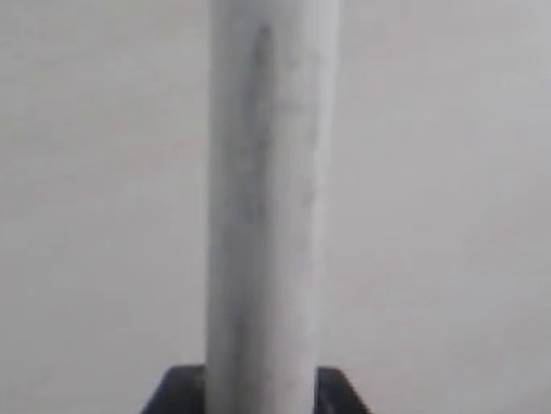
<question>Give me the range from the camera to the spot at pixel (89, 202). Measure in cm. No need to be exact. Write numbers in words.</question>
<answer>twenty-nine centimetres</answer>
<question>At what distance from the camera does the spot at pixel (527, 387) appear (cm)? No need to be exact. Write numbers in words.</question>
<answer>thirty-four centimetres</answer>
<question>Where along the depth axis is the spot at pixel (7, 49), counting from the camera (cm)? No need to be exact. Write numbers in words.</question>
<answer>twenty-seven centimetres</answer>
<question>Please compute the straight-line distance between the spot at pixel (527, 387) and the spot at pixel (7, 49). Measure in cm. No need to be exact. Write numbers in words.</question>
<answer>twenty-five centimetres</answer>
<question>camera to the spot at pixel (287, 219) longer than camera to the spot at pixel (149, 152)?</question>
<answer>no</answer>
